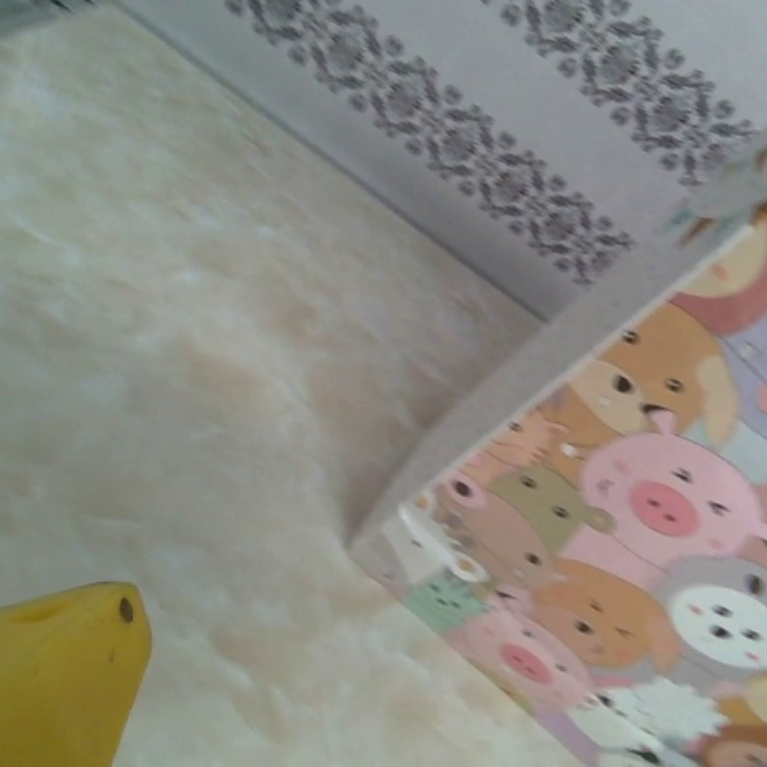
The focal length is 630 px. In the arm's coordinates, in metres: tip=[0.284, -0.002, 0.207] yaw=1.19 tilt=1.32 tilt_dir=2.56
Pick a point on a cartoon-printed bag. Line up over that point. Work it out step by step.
Cartoon-printed bag: at (740, 427)
Going straight down, the gripper lands: below the picture
Offset right in the picture ≈ 0.111 m
Offset up in the picture ≈ 0.095 m
Picture right, in the arm's axes = (cos(yaw), sin(yaw)) = (cos(1.19), sin(1.19)) = (0.372, 0.928)
Picture up, in the arm's axes = (-sin(yaw), cos(yaw)) = (-0.928, 0.372)
Move = offset right × picture right + offset up × picture up = 0.111 × (0.372, 0.928) + 0.095 × (-0.928, 0.372) = (-0.047, 0.138) m
Goal = tip + move = (0.284, -0.002) + (-0.047, 0.138) = (0.237, 0.136) m
Length of the move = √((-0.047)² + 0.138²) = 0.146 m
Lined up already (within 0.02 m)? 0.146 ≥ 0.02, so no
